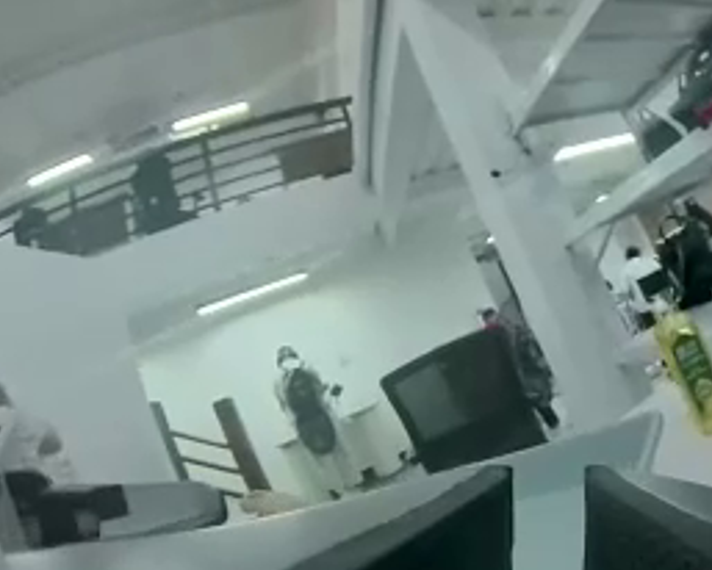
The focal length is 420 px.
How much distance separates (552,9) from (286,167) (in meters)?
2.973

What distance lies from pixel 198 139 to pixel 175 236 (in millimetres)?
998

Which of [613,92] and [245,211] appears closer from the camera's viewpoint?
[613,92]

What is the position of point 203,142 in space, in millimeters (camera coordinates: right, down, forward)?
(-1561, -1342, 4338)

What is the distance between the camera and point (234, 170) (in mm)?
4388

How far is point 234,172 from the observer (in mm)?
4390

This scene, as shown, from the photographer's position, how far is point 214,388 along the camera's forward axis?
14.747ft

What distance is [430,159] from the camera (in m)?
3.749

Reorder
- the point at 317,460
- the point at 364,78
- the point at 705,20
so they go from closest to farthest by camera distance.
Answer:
the point at 705,20 → the point at 364,78 → the point at 317,460

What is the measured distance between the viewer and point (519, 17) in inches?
84.56

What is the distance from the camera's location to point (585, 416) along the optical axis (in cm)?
123.4

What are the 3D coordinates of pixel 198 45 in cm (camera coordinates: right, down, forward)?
(-223.8, -292.7, 535.3)

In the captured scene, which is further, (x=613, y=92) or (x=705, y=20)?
(x=613, y=92)

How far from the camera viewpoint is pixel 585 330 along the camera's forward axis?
3.949 ft

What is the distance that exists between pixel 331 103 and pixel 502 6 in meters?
2.602

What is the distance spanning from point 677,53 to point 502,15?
1.384 m

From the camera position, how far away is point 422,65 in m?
1.700

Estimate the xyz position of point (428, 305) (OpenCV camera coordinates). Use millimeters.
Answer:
(761, 231, 4656)

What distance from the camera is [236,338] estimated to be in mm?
4584

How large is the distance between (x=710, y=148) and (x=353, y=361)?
4.146 meters

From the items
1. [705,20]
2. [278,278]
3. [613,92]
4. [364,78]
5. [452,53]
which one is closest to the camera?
[705,20]

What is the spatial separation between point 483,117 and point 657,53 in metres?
0.664
